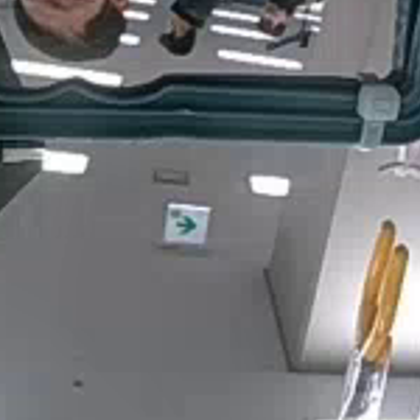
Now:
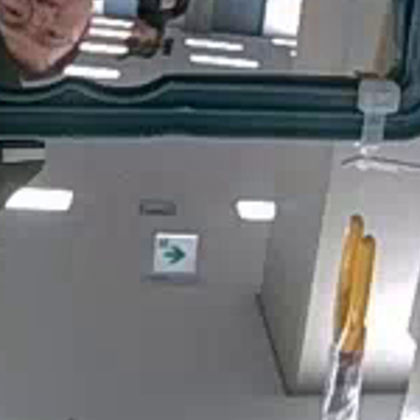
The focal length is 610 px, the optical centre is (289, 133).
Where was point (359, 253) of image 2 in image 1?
[391, 263]
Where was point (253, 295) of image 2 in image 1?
[261, 270]
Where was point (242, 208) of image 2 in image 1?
[254, 182]
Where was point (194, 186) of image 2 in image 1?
[209, 158]
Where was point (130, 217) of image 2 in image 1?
[143, 184]
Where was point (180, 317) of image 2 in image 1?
[188, 287]
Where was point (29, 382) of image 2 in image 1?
[38, 341]
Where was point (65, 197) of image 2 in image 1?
[81, 161]
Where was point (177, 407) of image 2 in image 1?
[181, 375]
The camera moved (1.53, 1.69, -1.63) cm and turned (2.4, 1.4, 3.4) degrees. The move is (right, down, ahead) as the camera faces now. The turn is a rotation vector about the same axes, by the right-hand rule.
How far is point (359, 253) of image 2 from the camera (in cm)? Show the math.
Same point in image 1: (391, 263)
Lens distortion: small
With the camera's turn undone = (391, 263) rotated by (-2.4, -1.4, -3.4) degrees = (385, 283)
Parallax in y = 283 − 253 = 30 px
Pixels from centre = 283 − 133 = 150 px
Depth = (focal length × move down − pixels from centre × move ahead) / parallax = (610 × 1.69 − 150 × (-1.63)) / 30 = (1030.9 − (-244.5)) / 30 = 1275.4 / 30 = 42.5 cm
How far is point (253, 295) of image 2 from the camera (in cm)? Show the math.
Same point in image 1: (261, 270)
Lens distortion: small
With the camera's turn undone = (261, 270) rotated by (-2.4, -1.4, -3.4) degrees = (255, 299)
Parallax in y = 299 − 295 = 4 px, too small to triangulate
Estimated depth ≈ 320.7 cm
